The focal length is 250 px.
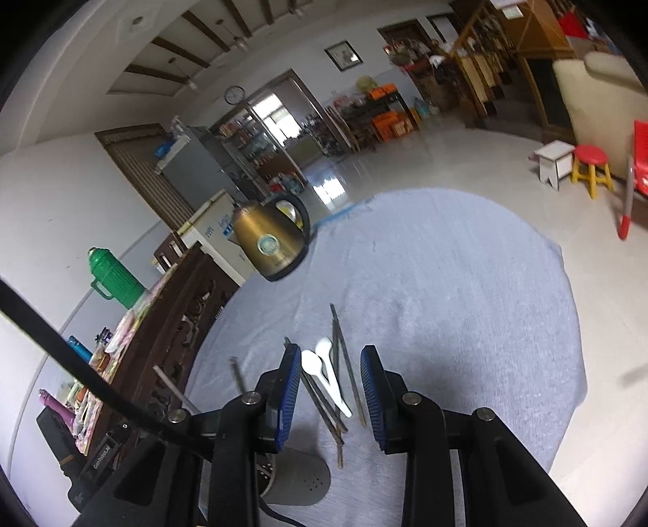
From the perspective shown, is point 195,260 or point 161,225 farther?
point 161,225

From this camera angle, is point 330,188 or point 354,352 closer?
point 354,352

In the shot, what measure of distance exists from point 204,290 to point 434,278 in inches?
32.53

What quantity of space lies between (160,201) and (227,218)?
997 millimetres

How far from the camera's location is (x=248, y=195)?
287.9 centimetres

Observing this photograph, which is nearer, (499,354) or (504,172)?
(499,354)

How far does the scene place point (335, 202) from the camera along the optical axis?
8.853ft

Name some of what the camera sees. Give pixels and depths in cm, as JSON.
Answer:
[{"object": "metal utensil cup", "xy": [299, 476], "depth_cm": 19.7}]

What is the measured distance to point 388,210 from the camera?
600mm

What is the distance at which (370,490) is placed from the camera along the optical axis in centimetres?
20.3

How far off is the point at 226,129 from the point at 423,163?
361.5 centimetres

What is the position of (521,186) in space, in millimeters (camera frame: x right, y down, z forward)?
(1280, -656, 1180)

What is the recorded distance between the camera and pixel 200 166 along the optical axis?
2.443 meters

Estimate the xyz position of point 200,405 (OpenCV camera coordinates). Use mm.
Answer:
(-300, 282, 485)

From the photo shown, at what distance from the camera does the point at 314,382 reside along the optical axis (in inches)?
14.29

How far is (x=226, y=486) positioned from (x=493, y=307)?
33.3 centimetres

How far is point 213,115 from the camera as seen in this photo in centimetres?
343.4

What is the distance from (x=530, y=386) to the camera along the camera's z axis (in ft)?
0.591
